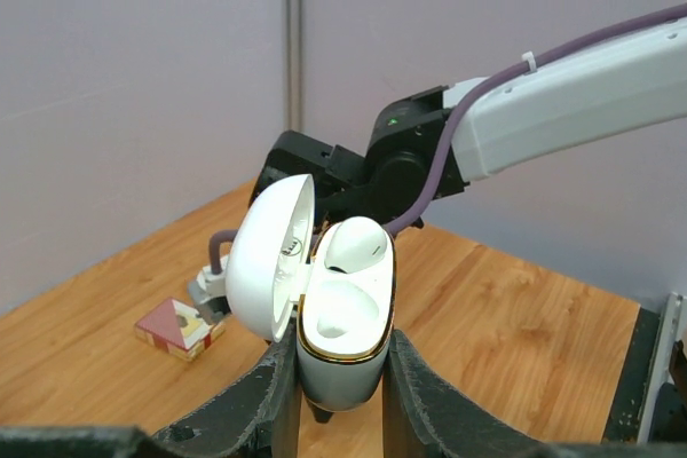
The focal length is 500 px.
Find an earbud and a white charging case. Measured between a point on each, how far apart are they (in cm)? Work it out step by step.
Earbud: pixel (358, 245), depth ≈ 13.0 cm
White charging case: pixel (281, 283), depth ≈ 11.5 cm
Gap in the image plane ≈ 2.1 cm
Depth gap = 13.0 − 11.5 = 1.5 cm
Straight-line distance = √(gap in the image plane² + depth gap²) = √(2.1² + 1.5²) = 2.6 cm
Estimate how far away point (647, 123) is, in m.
0.31
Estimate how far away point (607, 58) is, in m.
0.29
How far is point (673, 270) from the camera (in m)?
0.74
